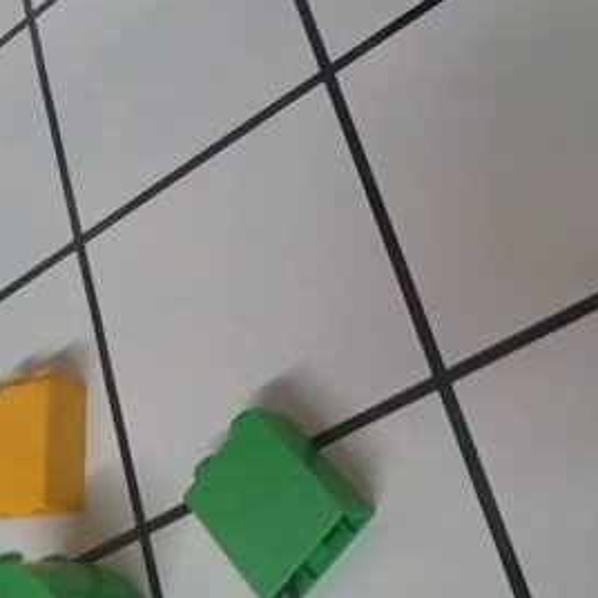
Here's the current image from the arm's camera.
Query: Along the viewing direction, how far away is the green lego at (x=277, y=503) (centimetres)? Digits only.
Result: 21.4
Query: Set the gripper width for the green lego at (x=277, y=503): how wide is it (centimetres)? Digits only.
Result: 4.1
